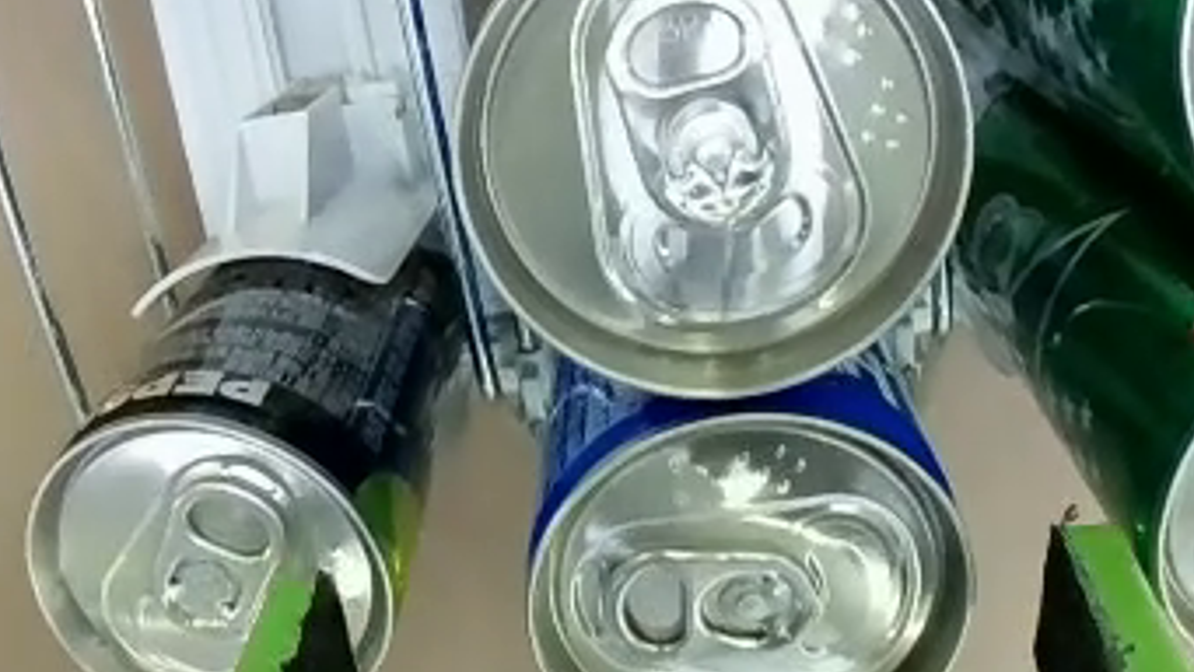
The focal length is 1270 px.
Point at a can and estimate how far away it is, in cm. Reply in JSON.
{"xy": [712, 148], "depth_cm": 12.4}
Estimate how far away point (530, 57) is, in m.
0.12
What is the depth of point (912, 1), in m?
0.12
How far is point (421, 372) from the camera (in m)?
0.21
